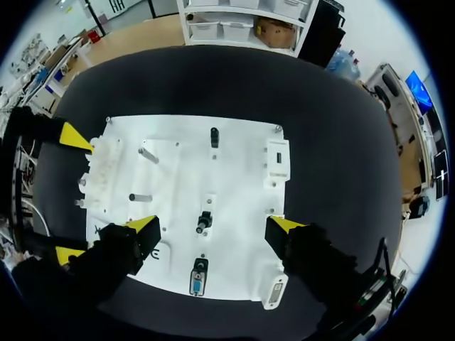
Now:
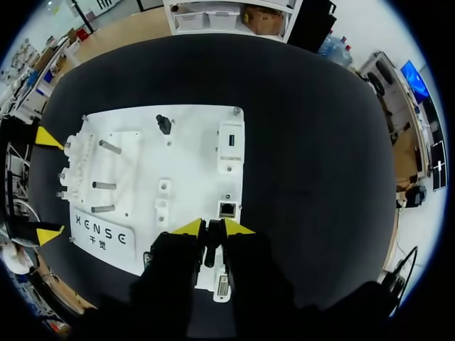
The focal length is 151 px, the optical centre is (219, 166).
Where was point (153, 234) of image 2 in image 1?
[194, 249]
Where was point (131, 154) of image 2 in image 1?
[170, 165]
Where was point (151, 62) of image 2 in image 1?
[183, 69]
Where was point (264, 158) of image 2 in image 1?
[301, 174]
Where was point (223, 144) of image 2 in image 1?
[272, 161]
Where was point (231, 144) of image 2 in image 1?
[278, 161]
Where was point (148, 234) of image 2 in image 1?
[187, 249]
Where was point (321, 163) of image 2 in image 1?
[345, 179]
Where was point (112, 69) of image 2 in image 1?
[138, 72]
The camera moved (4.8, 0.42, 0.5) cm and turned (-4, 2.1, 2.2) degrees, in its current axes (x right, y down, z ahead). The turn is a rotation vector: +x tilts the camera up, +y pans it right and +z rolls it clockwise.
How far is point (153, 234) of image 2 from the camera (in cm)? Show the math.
Match in image 1: (194, 249)
Lens distortion: too large to triangulate
Depth by eye ≈ 15.9 cm
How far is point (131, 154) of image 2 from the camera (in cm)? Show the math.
Match in image 1: (170, 165)
Lens distortion: too large to triangulate
Depth by eye ≈ 17.7 cm
